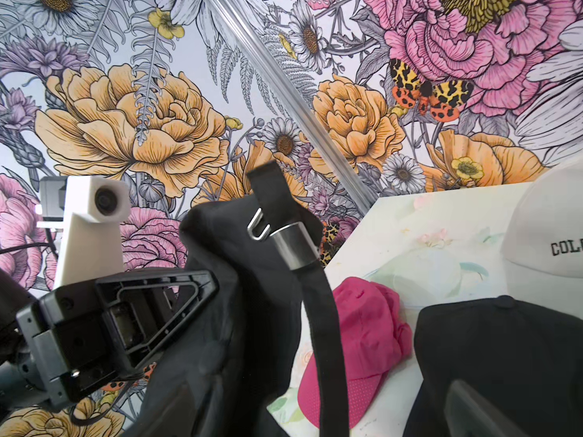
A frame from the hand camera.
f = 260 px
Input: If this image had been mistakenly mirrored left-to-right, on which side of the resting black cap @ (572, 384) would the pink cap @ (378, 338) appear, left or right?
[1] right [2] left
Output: 1
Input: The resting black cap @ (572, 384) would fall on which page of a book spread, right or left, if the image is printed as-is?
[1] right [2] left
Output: 1
